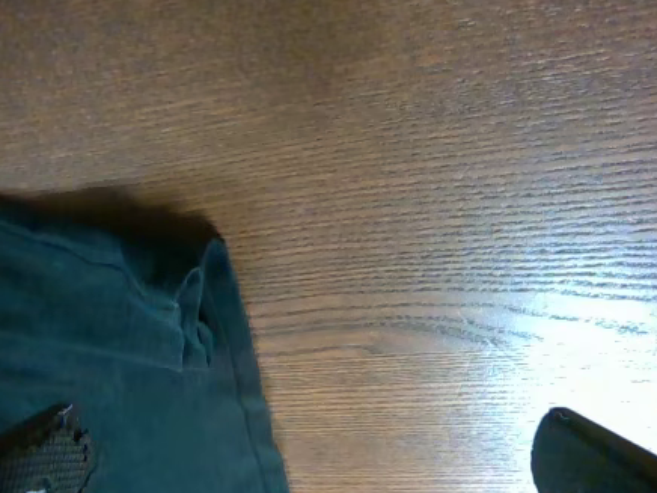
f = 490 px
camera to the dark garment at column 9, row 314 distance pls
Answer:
8.3 in
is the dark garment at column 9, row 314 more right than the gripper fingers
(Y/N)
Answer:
N
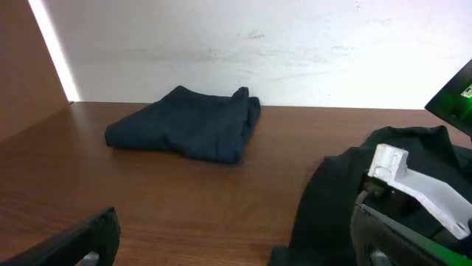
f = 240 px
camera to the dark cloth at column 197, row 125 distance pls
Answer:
18.7 in
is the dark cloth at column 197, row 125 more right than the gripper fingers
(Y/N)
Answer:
N
